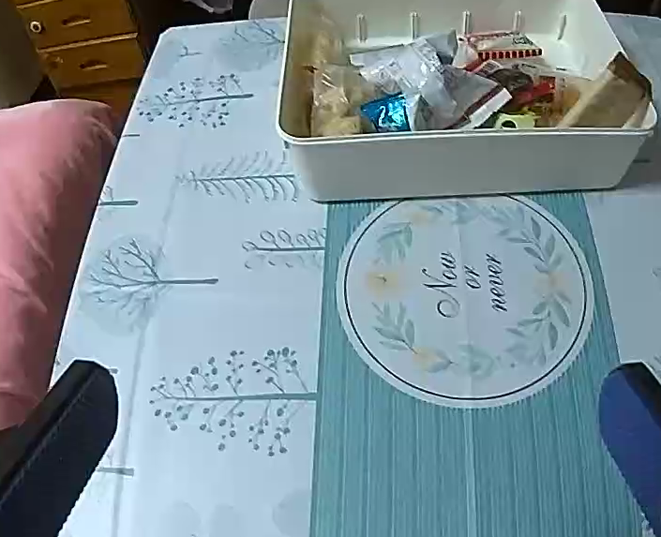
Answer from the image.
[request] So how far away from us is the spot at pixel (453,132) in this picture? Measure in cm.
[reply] Approximately 42 centimetres.
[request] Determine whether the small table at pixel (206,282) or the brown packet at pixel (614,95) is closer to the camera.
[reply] I'd say the brown packet.
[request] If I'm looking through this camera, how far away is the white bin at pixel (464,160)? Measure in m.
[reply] The white bin at pixel (464,160) sits about 0.45 metres away.
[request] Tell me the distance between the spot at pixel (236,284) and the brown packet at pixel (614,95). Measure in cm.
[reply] 34 centimetres
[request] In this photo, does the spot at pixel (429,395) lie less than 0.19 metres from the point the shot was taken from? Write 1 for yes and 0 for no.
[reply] 0
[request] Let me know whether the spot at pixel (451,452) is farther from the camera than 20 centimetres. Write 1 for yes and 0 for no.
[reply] 1
